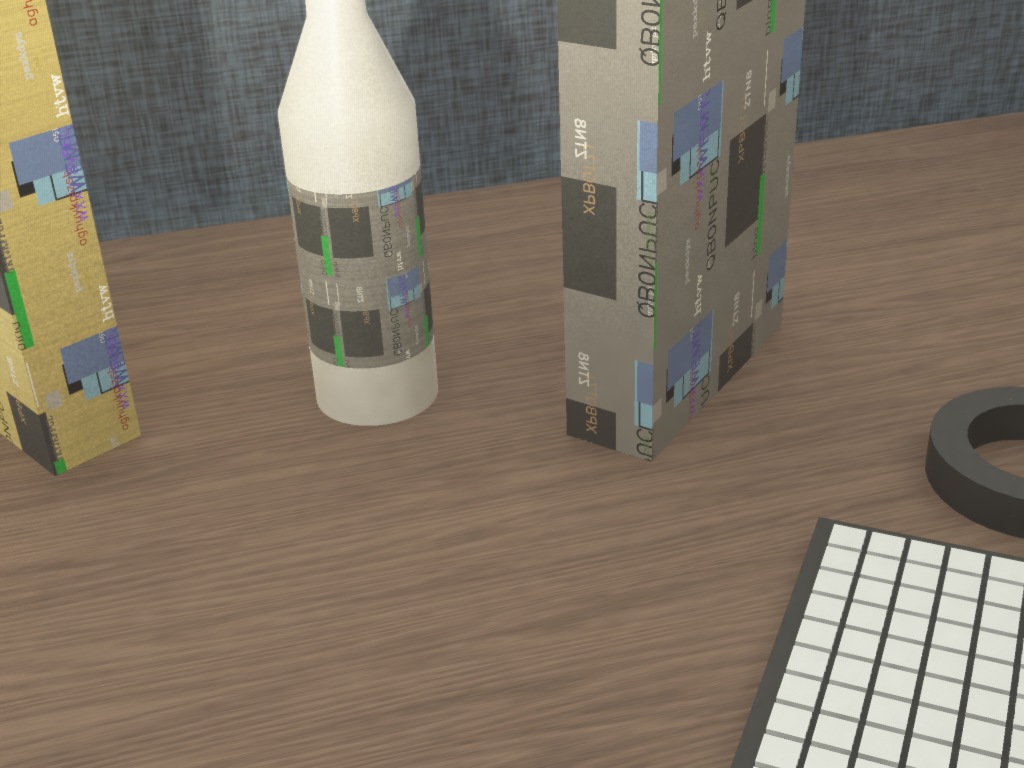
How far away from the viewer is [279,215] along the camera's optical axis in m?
1.123

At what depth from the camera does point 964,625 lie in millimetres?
605

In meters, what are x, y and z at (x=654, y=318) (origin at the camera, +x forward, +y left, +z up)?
(0.705, -0.076, 0.035)

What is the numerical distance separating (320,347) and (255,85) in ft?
1.206

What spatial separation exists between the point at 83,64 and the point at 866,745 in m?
0.781

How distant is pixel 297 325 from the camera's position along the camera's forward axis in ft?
2.988

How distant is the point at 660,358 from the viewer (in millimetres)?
725

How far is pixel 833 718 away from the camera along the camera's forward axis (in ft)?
1.827

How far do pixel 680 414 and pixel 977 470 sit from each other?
16.7 cm

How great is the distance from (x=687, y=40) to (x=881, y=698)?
0.324 metres

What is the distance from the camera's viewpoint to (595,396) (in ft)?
2.470

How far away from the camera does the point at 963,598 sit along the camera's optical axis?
620 mm

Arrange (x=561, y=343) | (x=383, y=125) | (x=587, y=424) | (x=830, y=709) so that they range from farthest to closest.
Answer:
1. (x=561, y=343)
2. (x=587, y=424)
3. (x=383, y=125)
4. (x=830, y=709)

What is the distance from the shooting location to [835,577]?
635mm

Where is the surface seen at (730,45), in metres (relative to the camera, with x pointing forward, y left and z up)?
(0.697, -0.115, 0.178)

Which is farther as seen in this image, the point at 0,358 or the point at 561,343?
the point at 561,343

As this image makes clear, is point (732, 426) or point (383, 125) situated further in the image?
point (732, 426)

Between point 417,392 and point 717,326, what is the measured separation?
18.4 centimetres

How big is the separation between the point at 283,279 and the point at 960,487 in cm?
50.7

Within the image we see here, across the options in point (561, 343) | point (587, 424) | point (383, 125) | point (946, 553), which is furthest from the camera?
point (561, 343)

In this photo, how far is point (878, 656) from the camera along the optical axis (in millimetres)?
592

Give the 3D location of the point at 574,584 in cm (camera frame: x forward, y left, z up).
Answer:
(66.4, -3.1, -10.1)

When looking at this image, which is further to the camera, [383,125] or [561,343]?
[561,343]
